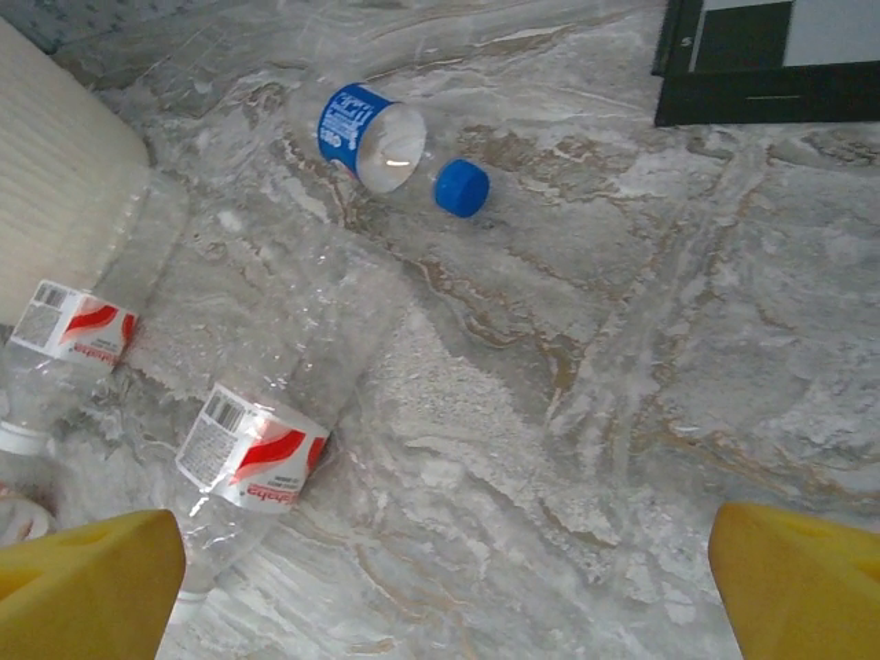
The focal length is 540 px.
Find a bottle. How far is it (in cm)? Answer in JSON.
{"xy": [72, 336], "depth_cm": 37.3}
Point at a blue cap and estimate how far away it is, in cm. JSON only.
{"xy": [462, 182], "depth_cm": 29.9}
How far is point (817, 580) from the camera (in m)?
0.069
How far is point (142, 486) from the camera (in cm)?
36.5
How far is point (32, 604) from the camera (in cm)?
6.2
